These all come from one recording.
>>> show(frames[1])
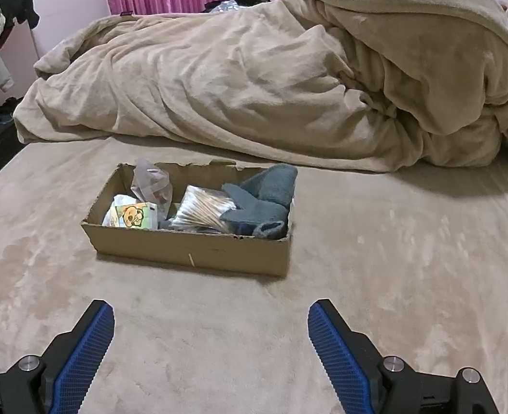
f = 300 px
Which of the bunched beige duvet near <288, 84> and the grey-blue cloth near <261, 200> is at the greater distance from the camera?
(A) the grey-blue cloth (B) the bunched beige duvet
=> (B)
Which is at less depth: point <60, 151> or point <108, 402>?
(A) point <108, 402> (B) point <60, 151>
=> (A)
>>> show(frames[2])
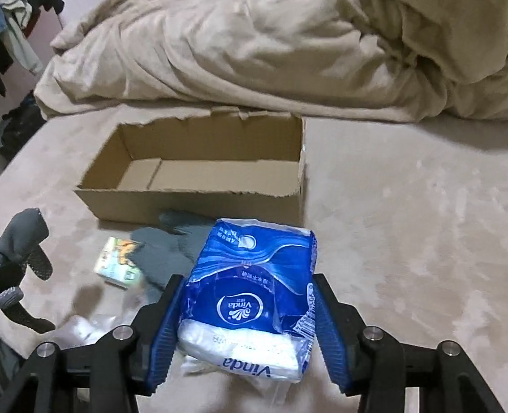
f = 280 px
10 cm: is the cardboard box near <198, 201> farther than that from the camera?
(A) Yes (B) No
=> (A)
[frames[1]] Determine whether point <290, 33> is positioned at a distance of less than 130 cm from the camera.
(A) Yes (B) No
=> (A)
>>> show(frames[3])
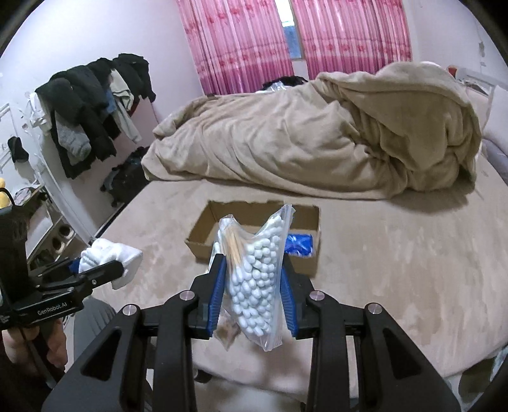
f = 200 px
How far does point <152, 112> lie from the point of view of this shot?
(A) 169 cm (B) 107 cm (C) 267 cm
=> (A)
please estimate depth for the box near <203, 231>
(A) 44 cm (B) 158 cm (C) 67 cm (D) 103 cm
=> (A)
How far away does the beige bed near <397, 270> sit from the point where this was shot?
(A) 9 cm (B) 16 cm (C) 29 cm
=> (C)
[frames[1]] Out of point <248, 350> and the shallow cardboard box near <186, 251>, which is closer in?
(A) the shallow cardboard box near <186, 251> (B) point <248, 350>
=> (B)
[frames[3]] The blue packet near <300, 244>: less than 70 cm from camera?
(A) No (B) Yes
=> (B)
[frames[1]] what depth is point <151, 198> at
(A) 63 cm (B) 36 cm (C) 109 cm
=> (B)
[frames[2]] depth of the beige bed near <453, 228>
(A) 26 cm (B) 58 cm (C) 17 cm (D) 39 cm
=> (A)
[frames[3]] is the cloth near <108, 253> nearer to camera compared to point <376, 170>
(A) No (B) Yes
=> (B)
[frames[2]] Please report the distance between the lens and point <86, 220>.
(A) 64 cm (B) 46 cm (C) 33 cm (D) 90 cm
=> (C)
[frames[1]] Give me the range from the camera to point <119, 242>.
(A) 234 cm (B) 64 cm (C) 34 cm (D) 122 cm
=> (C)
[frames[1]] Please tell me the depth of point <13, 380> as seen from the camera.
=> 5 cm
